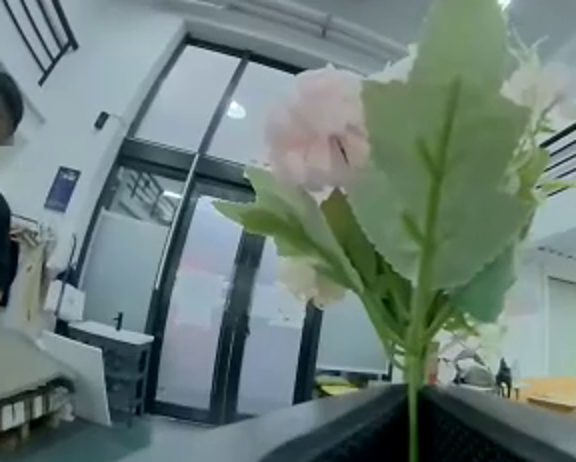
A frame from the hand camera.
Query: Depth reading at the surface at <345, 37>? Report lengths in m. Tell me briefly.
Result: The range from the camera to the surface at <345, 37> is 3.69 meters.
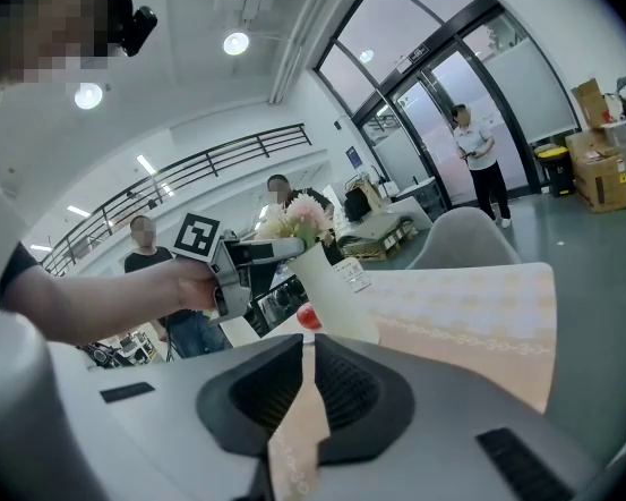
Query: Depth reading at the surface at <404, 190>? Report lengths in m. Tell me briefly.
Result: The range from the camera to the surface at <404, 190> is 3.03 meters.
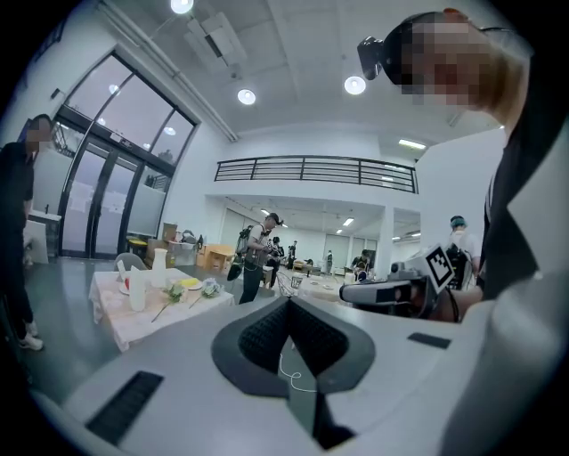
Query: Depth reading at the surface at <386, 250>? Report lengths in m. Tell me briefly.
Result: The range from the camera to the surface at <386, 250> is 2.51 meters.
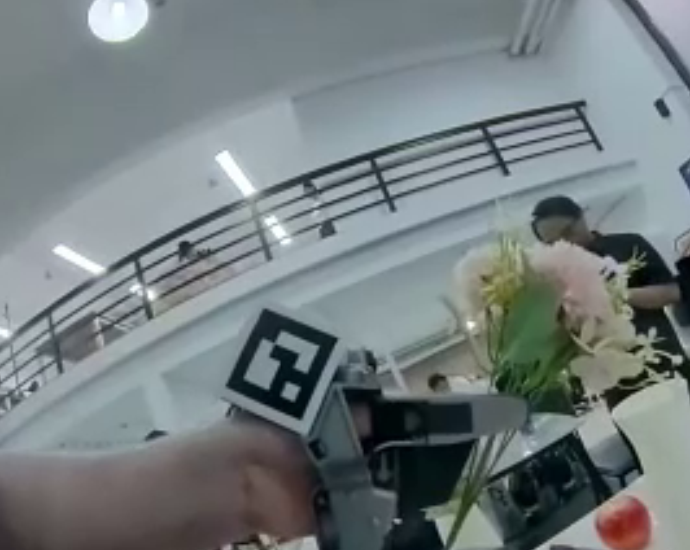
Query: Depth reading at the surface at <530, 97>? Report lengths in m. Tell me briefly.
Result: The range from the camera to the surface at <530, 97> is 4.42 meters.
